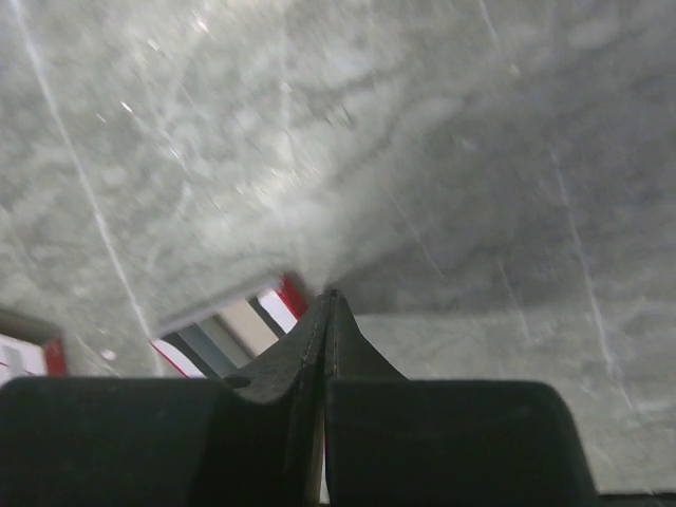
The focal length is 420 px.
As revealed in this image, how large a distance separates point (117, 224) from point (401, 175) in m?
0.103

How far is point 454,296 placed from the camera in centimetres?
14.0

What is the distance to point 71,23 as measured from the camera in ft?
0.367

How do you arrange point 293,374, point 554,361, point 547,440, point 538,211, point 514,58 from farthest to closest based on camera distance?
point 554,361 → point 538,211 → point 514,58 → point 293,374 → point 547,440

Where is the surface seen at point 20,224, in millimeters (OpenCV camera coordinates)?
(-124, -10, 157)

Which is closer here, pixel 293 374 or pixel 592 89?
pixel 293 374

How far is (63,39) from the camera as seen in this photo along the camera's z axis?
0.376 feet

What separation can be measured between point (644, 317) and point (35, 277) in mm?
230

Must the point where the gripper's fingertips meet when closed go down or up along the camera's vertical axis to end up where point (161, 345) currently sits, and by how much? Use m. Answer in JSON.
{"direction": "down", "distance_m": 0.019}

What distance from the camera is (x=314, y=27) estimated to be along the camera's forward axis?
0.336ft

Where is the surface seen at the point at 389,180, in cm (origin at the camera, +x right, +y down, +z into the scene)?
(1.3, -2.1, 12.1)

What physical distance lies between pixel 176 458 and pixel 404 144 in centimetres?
10.0

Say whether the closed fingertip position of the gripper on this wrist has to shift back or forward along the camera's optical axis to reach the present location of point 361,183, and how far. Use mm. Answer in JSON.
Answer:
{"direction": "back", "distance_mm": 26}

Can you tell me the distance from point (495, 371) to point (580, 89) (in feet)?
0.334

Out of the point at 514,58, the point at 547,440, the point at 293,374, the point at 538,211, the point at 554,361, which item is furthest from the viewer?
the point at 554,361

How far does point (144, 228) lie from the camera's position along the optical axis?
0.147m

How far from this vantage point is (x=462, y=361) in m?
0.156

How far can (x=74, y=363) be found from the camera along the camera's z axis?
0.202 m

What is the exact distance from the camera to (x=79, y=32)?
0.370ft

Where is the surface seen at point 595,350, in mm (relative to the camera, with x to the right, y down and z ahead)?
(86, 34, 143)

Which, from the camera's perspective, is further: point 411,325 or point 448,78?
point 411,325

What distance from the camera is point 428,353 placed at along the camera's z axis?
15.7 centimetres

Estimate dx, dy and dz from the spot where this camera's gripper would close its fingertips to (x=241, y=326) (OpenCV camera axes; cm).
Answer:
(-3.6, 1.2, 1.6)

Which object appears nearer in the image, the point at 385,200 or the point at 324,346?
the point at 324,346

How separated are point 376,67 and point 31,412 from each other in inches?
3.92

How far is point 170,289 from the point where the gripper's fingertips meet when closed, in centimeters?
6.5

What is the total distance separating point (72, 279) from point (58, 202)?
0.037 m
